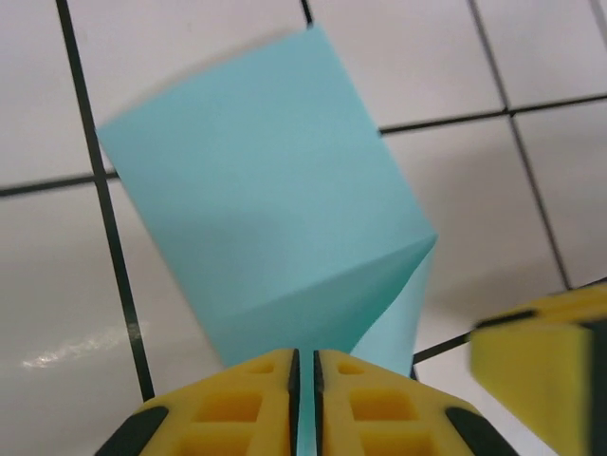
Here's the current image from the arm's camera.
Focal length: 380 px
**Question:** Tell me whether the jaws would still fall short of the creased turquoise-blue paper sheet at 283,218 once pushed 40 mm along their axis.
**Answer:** yes

